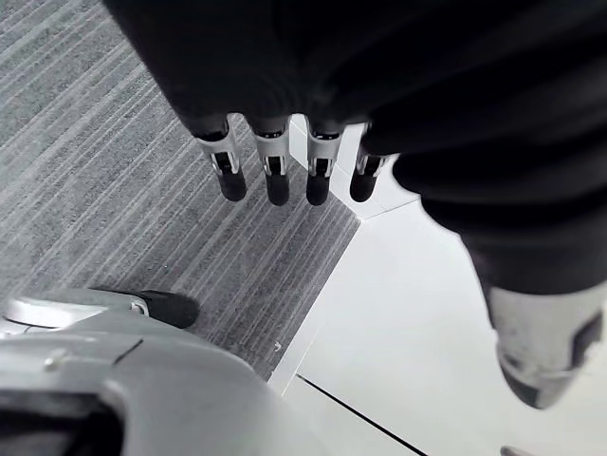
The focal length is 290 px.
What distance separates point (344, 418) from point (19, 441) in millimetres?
364

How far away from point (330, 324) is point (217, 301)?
250mm

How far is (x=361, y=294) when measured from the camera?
564mm

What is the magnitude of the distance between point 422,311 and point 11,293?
0.692m

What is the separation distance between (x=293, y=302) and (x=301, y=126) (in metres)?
0.403

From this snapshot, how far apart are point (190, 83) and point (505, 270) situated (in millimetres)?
113

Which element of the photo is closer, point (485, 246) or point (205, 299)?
point (485, 246)

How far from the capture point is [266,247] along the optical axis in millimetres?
678

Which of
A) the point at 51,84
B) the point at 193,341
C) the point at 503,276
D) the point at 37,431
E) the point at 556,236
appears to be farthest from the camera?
the point at 51,84

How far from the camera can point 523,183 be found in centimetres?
6.0

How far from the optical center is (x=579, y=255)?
0.082 metres

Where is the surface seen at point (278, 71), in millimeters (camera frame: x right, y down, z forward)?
(-8, -38, 67)

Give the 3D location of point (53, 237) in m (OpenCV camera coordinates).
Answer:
(-0.480, 0.008, 0.527)

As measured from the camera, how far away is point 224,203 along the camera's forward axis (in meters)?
0.654

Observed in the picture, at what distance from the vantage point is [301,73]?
6.6 centimetres

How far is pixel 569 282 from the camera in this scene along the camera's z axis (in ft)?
0.311

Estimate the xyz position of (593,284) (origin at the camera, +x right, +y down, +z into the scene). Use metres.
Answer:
(0.095, 0.017, 0.097)

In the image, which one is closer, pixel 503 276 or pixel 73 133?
pixel 503 276

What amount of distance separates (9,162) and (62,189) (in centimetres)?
9.6

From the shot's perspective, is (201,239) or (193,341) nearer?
(193,341)

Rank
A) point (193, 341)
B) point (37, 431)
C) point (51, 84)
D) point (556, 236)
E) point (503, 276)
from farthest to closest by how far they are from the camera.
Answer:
point (51, 84) → point (193, 341) → point (37, 431) → point (503, 276) → point (556, 236)

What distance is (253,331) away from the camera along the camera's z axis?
2.121 ft

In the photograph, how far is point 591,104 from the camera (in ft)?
0.170
